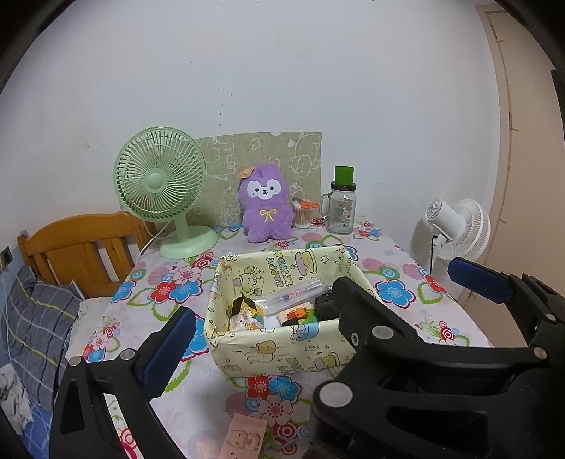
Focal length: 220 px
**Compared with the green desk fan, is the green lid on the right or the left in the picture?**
right

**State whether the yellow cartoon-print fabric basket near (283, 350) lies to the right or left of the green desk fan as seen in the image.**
right

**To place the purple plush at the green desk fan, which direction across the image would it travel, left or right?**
left

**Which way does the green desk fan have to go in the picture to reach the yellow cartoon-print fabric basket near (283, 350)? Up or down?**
down

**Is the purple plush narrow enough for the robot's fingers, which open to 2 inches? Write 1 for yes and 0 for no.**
0

